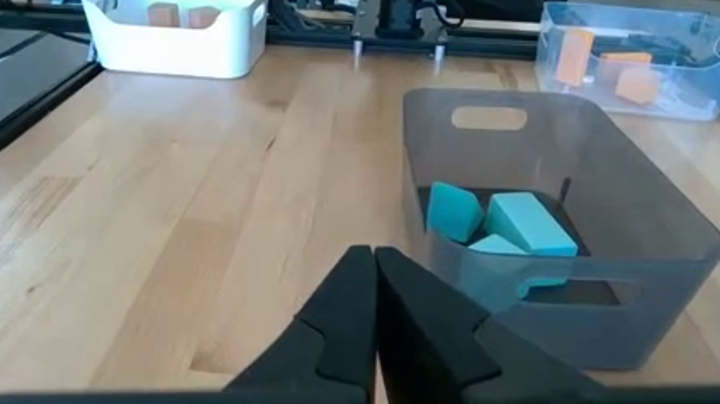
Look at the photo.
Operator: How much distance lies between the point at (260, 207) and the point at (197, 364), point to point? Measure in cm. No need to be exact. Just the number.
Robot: 15
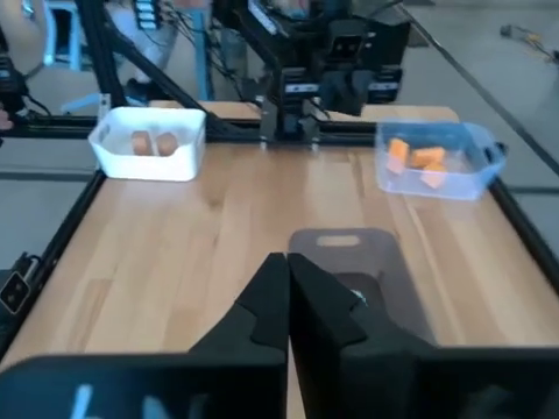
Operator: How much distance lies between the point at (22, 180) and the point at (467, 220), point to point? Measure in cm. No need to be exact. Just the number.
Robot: 224
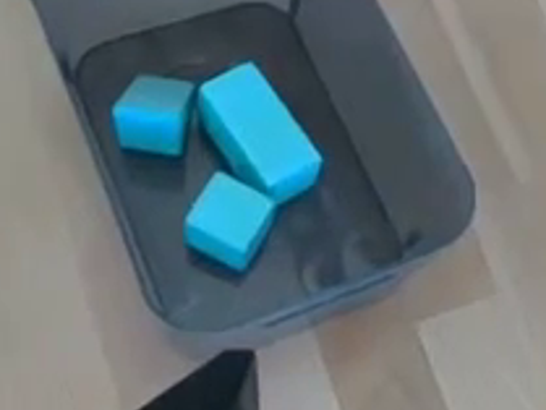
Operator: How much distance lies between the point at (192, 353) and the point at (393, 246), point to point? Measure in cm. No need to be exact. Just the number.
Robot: 11
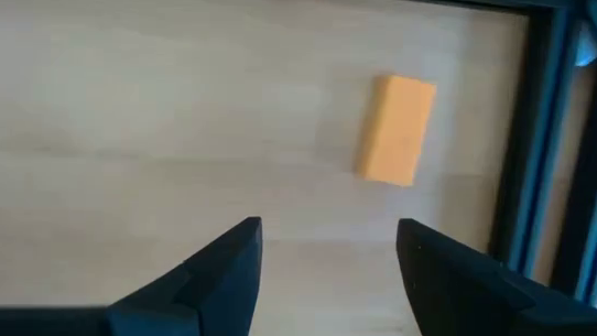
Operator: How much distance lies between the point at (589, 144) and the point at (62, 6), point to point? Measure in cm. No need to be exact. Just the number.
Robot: 32
